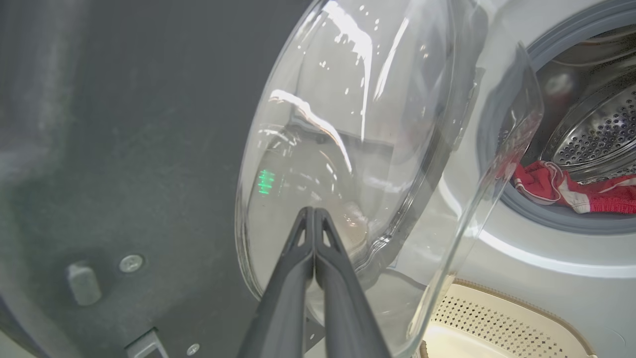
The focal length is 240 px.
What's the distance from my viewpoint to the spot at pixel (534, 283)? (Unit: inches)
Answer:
15.3 inches
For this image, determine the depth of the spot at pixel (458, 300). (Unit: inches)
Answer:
17.4 inches
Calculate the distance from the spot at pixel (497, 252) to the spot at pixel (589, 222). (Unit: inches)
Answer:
5.1 inches
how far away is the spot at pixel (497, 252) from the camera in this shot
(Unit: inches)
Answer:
15.5 inches
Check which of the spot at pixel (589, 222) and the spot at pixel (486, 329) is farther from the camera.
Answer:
The spot at pixel (486, 329)
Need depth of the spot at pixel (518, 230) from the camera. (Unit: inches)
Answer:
14.8 inches
